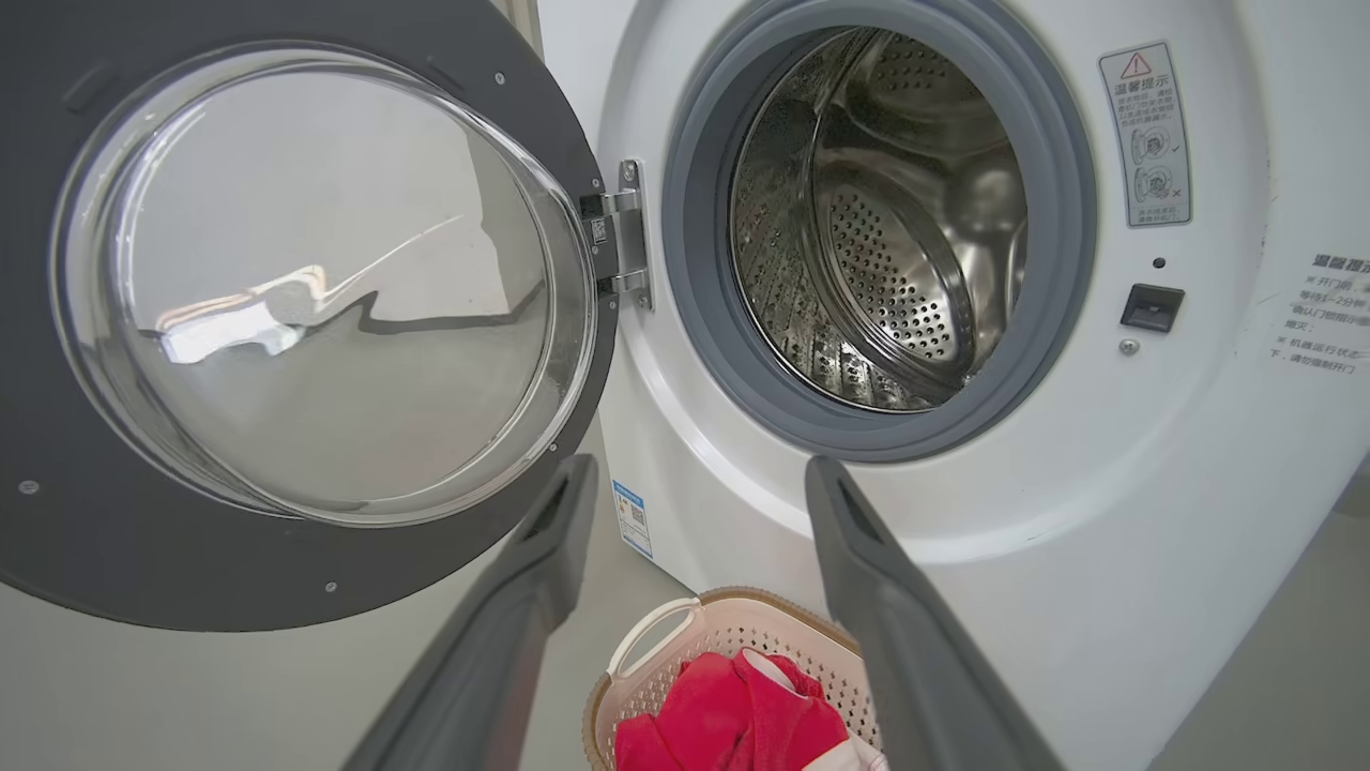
Question: What's the straight distance from the basket located at (740, 617) over to the printed notice located at (1139, 73)?
Answer: 501 mm

Question: Of the printed notice located at (1139, 73) and the basket located at (740, 617), which has the smaller depth?
Answer: the printed notice

Question: what length is the printed notice located at (1139, 73)
Answer: 83 mm

